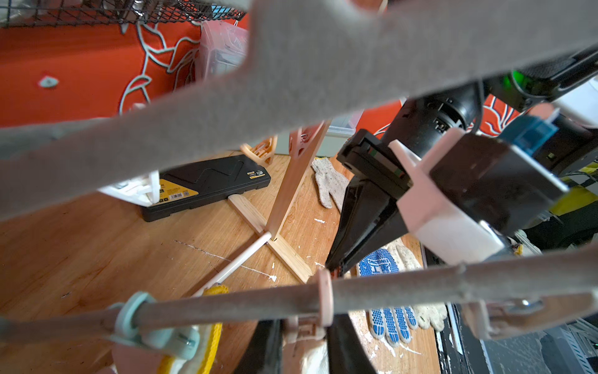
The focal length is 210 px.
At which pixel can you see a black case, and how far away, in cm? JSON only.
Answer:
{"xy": [207, 184], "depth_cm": 41.0}

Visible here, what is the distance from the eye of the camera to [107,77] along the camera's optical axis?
350mm

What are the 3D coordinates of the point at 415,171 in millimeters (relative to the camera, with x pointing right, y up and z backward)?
(58, 4, -106)

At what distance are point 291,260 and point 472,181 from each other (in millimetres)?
356

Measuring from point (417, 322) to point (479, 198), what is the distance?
18.28 inches

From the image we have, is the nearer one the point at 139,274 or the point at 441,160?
the point at 441,160

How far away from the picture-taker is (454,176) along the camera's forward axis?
0.082 m

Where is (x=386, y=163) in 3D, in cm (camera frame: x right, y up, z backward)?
(6.3, 1.2, -15.5)

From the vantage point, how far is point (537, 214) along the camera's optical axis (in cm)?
7.4

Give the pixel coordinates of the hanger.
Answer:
(323, 64)

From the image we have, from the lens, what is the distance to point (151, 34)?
1.268 ft

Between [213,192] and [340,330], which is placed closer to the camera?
[340,330]

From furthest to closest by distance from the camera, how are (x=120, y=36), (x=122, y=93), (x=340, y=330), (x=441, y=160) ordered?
(x=122, y=93), (x=120, y=36), (x=441, y=160), (x=340, y=330)

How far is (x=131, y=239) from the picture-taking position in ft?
1.053

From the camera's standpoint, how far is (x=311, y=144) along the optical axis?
0.255 m

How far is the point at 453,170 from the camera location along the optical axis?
0.277ft

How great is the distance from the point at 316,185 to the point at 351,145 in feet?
1.354

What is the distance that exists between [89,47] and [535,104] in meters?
0.533

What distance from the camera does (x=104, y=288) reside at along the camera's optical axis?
0.274 meters
